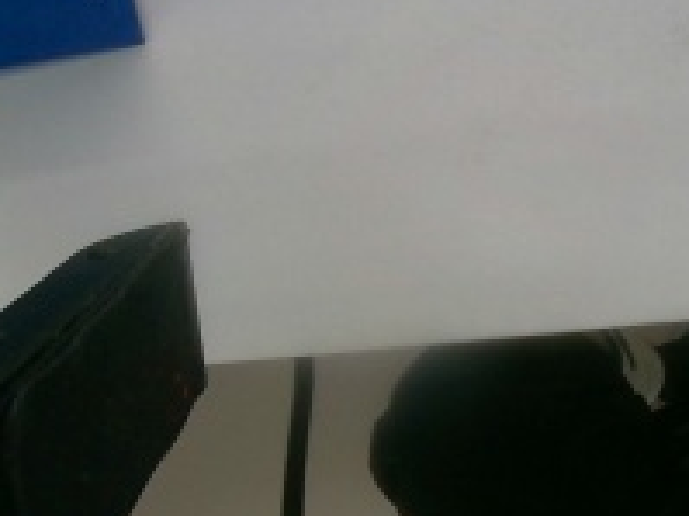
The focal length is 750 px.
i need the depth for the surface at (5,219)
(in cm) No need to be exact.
34 centimetres
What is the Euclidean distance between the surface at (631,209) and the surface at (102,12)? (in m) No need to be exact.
0.21 metres
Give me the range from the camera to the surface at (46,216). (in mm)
340 millimetres
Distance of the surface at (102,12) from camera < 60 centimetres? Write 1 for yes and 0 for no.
1
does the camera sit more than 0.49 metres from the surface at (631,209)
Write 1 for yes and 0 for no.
0
